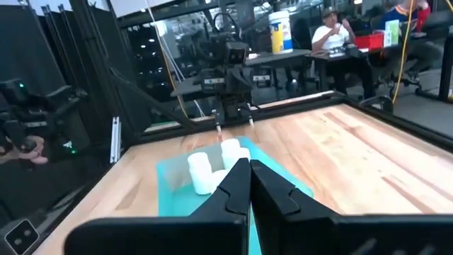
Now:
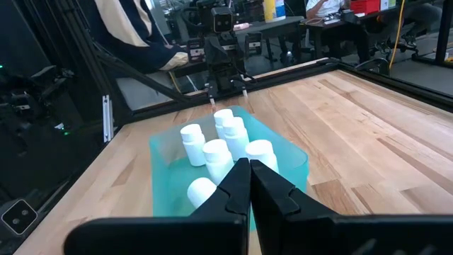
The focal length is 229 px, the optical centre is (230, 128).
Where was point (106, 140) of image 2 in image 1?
[112, 161]
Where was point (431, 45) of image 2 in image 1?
[434, 81]
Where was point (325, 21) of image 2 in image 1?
[330, 54]
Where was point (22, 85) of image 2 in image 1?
[38, 103]
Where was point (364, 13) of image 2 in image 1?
[367, 49]
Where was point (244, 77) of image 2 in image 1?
[251, 106]
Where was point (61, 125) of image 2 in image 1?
[70, 143]
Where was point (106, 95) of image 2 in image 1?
[116, 117]
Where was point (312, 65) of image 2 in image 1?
[317, 98]
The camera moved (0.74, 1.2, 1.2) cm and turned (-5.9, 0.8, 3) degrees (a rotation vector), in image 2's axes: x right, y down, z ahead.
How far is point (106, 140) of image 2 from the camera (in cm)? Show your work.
In image 1: (112, 161)
Lens distortion: small
Without the rotation = (112, 161) rotated by (5.9, -0.8, -3) degrees = (111, 144)
Disparity in x = 111 - 106 = 5 px, too small to triangulate
Estimated depth: about 65.8 cm
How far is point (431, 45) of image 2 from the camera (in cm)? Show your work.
In image 1: (434, 81)
Lens distortion: small
Without the rotation = (434, 81) rotated by (5.9, -0.8, -3) degrees = (431, 46)
Disparity in y = 46 - 45 = 1 px, too small to triangulate
Estimated depth: about 305.0 cm
